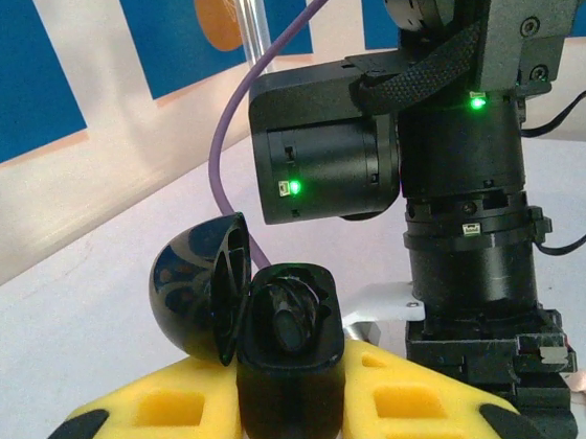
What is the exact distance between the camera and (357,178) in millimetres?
177

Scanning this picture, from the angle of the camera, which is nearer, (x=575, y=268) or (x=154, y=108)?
(x=575, y=268)

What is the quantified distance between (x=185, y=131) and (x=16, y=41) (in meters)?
0.289

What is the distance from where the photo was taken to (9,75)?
0.501 m

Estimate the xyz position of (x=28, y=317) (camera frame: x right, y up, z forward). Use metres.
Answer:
(-0.285, -0.106, 0.438)

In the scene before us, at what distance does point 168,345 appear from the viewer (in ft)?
1.206

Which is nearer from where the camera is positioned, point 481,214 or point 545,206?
point 481,214

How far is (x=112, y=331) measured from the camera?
0.395 m

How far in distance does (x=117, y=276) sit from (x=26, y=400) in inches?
6.36

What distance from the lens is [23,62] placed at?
51.1 cm

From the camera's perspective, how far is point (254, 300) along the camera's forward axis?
0.271 feet

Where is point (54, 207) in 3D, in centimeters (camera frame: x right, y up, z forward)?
(-33.5, 1.7, 57.1)

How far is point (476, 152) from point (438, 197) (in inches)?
0.98

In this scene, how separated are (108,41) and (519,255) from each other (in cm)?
62.4

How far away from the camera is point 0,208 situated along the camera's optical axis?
0.516 meters

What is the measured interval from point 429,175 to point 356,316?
0.252ft

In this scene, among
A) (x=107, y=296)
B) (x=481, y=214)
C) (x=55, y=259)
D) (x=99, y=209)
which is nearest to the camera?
(x=481, y=214)

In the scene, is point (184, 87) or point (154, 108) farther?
point (184, 87)

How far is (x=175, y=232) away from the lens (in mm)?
541

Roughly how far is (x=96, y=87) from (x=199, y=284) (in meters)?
0.626

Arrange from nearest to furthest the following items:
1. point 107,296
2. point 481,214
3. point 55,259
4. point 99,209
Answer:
point 481,214, point 107,296, point 55,259, point 99,209

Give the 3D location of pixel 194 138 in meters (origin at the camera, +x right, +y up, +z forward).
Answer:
(-0.183, 0.150, 0.756)

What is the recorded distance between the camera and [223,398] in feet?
0.214
